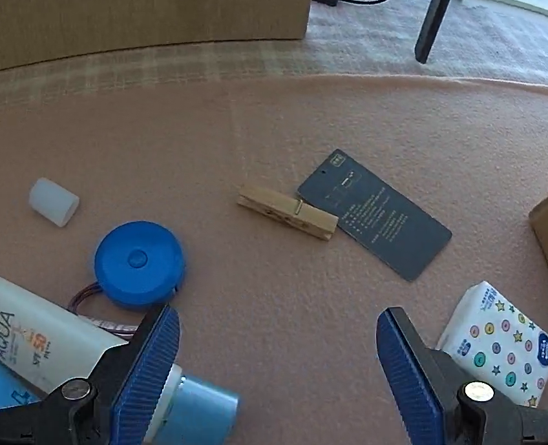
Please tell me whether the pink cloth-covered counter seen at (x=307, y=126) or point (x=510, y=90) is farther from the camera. point (x=510, y=90)
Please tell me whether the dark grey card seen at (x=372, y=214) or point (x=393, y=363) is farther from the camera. dark grey card seen at (x=372, y=214)
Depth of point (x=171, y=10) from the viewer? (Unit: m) 0.265
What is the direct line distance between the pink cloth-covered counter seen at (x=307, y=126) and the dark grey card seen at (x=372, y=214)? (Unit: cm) 7.7
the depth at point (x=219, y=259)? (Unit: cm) 21.7
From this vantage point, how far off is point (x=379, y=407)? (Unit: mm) 191
